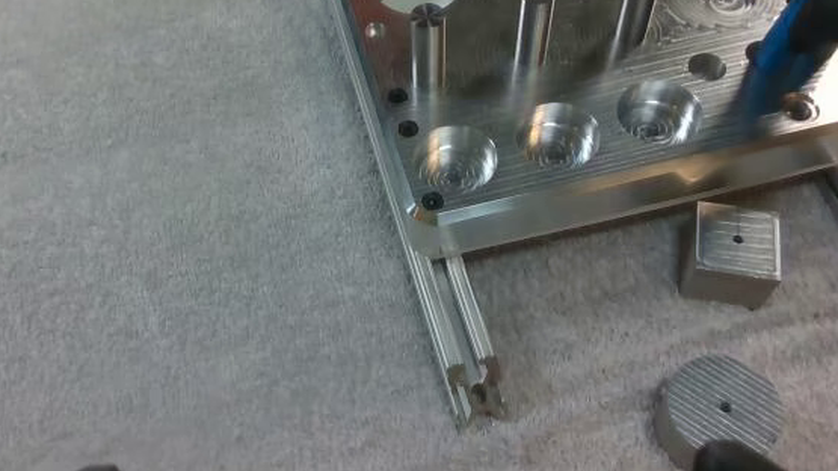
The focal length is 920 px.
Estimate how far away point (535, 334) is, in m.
0.455
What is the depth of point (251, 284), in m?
0.479
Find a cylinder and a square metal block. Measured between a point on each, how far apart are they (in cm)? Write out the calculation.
Cylinder: pixel (426, 17), depth ≈ 43.6 cm
Square metal block: pixel (733, 258), depth ≈ 43.9 cm
Difference in the image plane ≈ 18.5 cm
Depth difference = 43.9 - 43.6 = 0.3 cm
Distance = √(difference in the image plane² + depth difference²) = √(18.5² + 0.3²) = 18.5 cm
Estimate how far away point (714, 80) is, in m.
0.462
